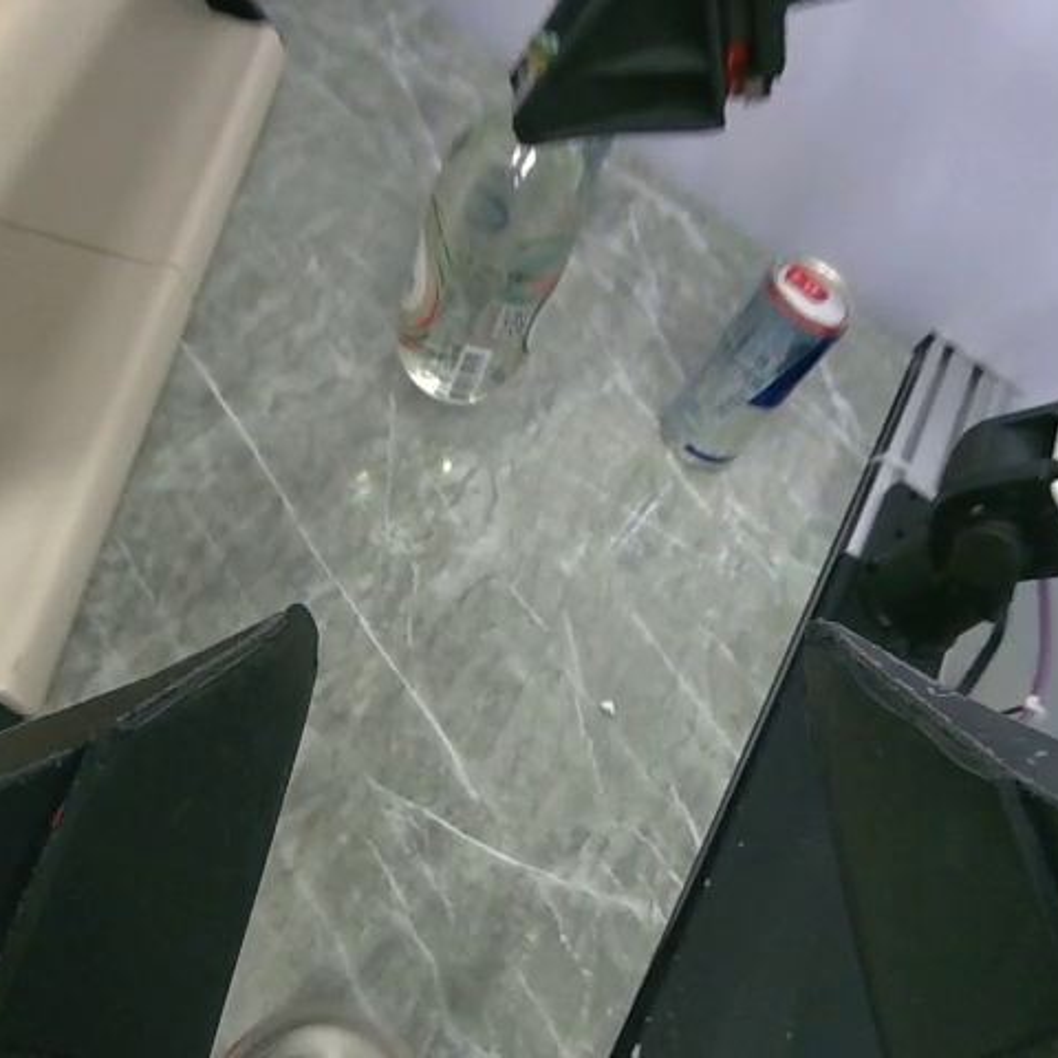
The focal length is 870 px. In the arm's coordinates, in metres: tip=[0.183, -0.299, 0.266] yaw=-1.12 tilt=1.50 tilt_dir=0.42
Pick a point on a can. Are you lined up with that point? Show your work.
Can: at (792, 320)
Going straight down, the gripper lands at: (348, 917)
Error right in the picture ≈ 0.156 m
Error up in the picture ≈ 0.269 m
Picture right, in the arm's axes = (cos(yaw), sin(yaw)) = (cos(-1.12), sin(-1.12)) = (0.436, -0.900)
Picture up, in the arm's axes = (-sin(yaw), cos(yaw)) = (0.900, 0.436)
Move = error right × picture right + error up × picture up = 0.156 × (0.436, -0.900) + 0.269 × (0.900, 0.436) = (0.310, -0.023) m
New position = tip + move = (0.183, -0.299) + (0.310, -0.023) = (0.493, -0.322) m
Length of the move = √(0.310² + (-0.023)²) = 0.311 m
Lined up (within 0.02 m)? 0.311 ≥ 0.02, so no
